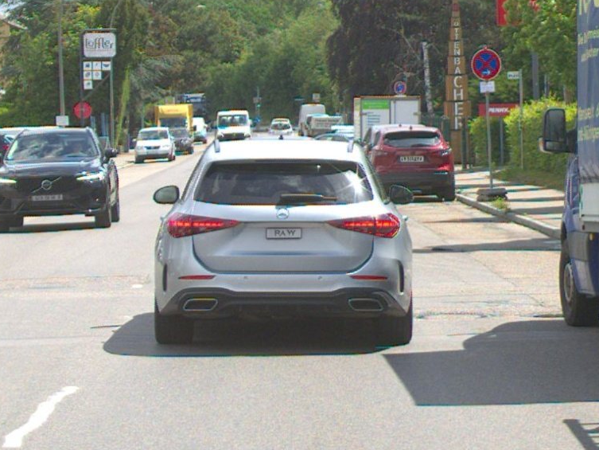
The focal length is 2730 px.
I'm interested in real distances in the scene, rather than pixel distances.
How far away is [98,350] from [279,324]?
1.39m

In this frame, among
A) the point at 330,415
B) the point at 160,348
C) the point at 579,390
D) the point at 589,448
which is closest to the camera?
the point at 589,448

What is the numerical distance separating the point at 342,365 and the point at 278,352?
1102 millimetres

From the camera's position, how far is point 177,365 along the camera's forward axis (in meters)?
17.8

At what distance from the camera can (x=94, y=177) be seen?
43890 millimetres

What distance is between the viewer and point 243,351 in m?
18.9

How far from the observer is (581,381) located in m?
16.5

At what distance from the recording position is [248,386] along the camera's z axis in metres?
16.2

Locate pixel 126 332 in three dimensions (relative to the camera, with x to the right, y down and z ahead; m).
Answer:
(-1.31, 0.81, 20.63)

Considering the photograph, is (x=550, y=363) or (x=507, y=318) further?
(x=507, y=318)

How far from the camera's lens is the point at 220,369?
1751 cm

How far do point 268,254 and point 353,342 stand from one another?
1.90 meters

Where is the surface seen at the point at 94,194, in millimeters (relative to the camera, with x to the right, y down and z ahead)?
(-3276, -483, 43454)

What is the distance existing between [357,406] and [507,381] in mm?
1614

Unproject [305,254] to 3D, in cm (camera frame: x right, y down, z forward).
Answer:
(4, 19, 1796)

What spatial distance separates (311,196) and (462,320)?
4182 mm

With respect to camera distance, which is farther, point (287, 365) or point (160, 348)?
point (160, 348)

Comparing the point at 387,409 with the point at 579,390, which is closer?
the point at 387,409

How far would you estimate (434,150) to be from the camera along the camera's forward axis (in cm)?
5725

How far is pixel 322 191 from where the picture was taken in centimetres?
1845

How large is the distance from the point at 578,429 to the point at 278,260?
4313mm

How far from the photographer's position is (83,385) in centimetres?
1634

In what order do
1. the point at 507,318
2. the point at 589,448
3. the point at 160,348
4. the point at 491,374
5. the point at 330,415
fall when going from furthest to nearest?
1. the point at 507,318
2. the point at 160,348
3. the point at 491,374
4. the point at 330,415
5. the point at 589,448
